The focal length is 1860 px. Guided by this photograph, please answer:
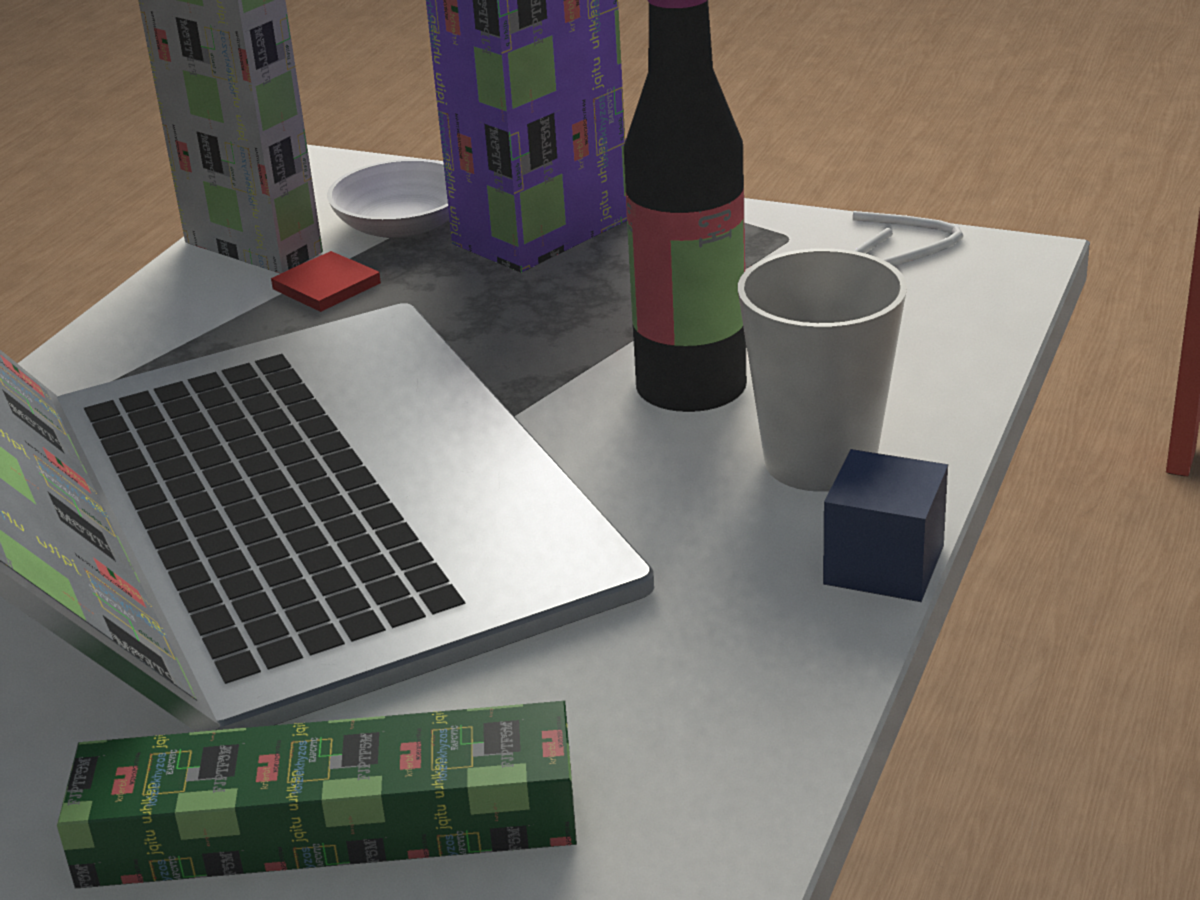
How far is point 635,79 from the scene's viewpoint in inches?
153.26

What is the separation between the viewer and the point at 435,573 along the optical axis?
33.35 inches

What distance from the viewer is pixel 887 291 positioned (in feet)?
2.940

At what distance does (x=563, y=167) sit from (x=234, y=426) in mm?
276

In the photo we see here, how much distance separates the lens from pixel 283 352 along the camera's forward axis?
1033 mm

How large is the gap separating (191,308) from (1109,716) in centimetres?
137.8

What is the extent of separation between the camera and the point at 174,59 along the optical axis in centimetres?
110.7

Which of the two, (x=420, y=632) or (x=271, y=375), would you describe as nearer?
(x=420, y=632)

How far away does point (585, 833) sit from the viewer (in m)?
0.720

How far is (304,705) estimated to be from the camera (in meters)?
0.783

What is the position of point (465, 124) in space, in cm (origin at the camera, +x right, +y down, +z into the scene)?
(-8.0, -19.3, 110.2)

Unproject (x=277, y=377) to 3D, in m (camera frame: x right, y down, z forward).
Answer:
(-0.175, -0.039, 1.008)

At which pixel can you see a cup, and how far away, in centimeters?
[820, 364], 86.1 centimeters

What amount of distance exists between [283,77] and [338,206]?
9.8 cm

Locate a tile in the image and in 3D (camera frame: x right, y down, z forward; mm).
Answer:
(325,281), at (-164, -101, 1113)

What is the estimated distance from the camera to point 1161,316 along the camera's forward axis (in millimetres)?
2920

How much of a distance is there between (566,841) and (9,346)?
8.341 feet

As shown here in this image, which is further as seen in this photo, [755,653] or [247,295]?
[247,295]

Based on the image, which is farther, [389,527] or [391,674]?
[389,527]
